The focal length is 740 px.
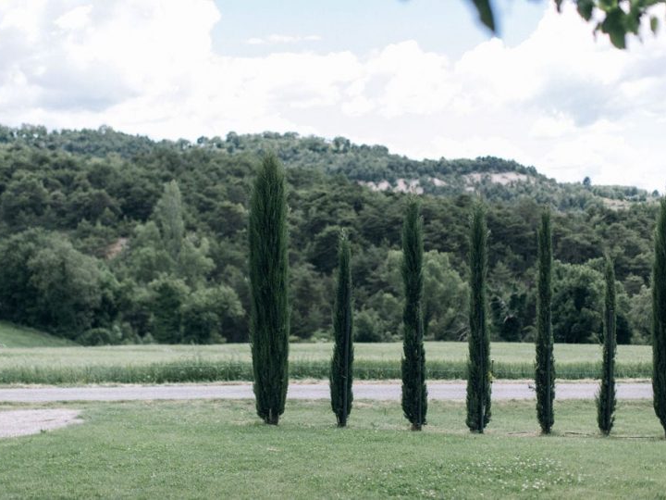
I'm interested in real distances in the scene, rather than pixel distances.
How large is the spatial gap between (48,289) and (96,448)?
4135 centimetres

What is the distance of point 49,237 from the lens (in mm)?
51156

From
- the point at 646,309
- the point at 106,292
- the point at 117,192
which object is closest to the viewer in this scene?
the point at 646,309

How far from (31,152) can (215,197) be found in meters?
18.2

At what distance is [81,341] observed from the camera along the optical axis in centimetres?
4984

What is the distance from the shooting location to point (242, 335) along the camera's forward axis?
170ft

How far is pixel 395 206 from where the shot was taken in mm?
58344

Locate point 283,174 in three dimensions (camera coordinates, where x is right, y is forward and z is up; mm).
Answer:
(-1032, 15391, 1572)

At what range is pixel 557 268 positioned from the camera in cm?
4350

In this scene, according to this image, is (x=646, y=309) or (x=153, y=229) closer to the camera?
(x=646, y=309)

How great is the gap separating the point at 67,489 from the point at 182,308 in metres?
40.0

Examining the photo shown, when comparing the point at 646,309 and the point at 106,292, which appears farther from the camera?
the point at 106,292

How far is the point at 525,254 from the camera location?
175ft

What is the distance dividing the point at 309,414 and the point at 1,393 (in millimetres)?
9578

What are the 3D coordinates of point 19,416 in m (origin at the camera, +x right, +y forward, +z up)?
(-7.28, 17.17, -3.86)

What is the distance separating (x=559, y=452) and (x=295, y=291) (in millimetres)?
39088

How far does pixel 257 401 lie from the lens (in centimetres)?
1504

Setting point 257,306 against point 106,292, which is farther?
point 106,292

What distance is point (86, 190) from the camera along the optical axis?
64.6 meters

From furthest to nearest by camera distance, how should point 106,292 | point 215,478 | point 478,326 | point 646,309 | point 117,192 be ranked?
point 117,192 > point 106,292 > point 646,309 > point 478,326 > point 215,478

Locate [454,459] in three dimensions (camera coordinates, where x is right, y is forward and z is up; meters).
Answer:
(1.72, 10.41, -2.96)

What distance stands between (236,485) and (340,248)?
7.00 meters

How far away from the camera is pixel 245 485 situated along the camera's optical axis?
369 inches
